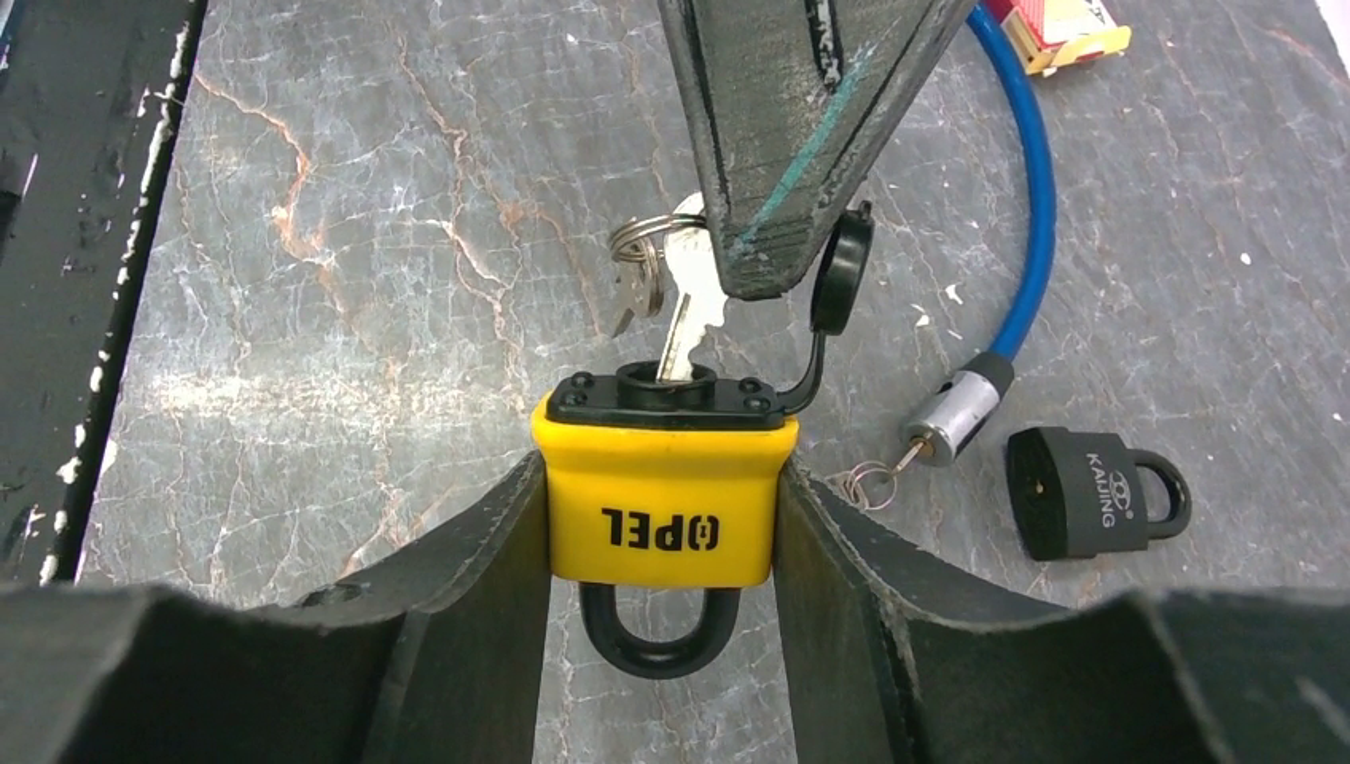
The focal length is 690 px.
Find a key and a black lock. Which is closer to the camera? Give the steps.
Key: at (691, 263), depth ≈ 12.2 cm
Black lock: at (1075, 486), depth ≈ 28.6 cm
Comparison: 12.2 < 28.6
Closer: key
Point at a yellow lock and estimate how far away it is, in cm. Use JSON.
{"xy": [663, 494], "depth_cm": 12.5}
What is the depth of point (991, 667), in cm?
4.7
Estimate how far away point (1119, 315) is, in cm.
36.1
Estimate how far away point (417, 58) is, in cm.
31.7
